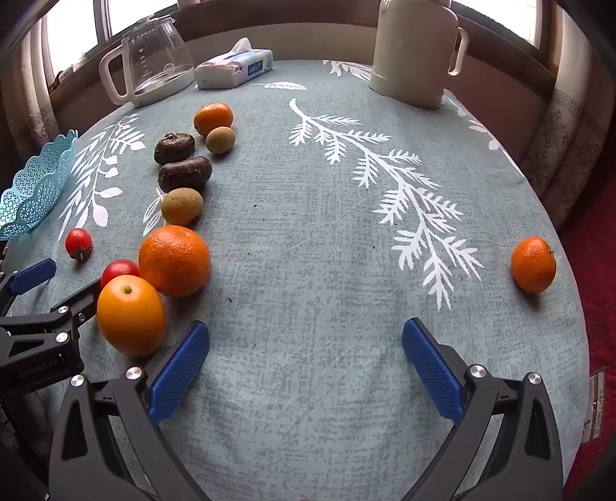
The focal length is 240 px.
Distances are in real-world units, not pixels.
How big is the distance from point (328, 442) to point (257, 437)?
31 mm

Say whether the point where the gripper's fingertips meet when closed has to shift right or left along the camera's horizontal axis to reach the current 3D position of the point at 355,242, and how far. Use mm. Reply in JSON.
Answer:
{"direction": "right", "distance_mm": 28}

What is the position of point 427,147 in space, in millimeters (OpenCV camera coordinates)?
(124, -110, 201)

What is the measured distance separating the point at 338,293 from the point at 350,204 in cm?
6.4

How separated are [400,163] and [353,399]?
0.177m

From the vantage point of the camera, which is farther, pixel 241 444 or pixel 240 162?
pixel 240 162

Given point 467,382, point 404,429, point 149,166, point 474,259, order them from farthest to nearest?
1. point 149,166
2. point 474,259
3. point 404,429
4. point 467,382

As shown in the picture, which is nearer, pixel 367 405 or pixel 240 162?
pixel 367 405

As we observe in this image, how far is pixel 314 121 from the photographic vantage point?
0.217 m

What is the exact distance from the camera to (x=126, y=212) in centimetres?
15.9

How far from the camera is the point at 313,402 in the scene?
0.089 m

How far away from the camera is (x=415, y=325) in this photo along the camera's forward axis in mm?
97

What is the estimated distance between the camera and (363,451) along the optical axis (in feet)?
0.245

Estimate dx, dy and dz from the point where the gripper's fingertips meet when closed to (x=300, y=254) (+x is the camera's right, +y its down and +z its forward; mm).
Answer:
(-4, -36, 4)

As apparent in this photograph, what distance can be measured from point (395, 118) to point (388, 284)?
0.215m

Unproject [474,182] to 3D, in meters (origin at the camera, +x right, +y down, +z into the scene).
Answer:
(0.158, -0.068, 0.174)

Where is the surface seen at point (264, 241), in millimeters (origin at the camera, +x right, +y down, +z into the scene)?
(-25, -8, 140)

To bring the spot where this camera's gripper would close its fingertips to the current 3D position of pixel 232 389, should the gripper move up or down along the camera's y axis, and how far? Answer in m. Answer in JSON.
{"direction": "down", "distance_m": 0.025}

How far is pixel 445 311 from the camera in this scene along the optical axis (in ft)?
0.369

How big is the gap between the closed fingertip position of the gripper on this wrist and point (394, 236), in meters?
0.073

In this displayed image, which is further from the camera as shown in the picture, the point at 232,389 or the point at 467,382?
the point at 232,389

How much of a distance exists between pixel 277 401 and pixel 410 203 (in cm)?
14.8

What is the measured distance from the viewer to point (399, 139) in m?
0.203

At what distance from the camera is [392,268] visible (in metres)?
0.128

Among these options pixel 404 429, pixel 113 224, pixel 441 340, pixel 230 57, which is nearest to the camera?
pixel 404 429

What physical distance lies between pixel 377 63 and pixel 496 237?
31.5 cm

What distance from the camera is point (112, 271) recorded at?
103mm
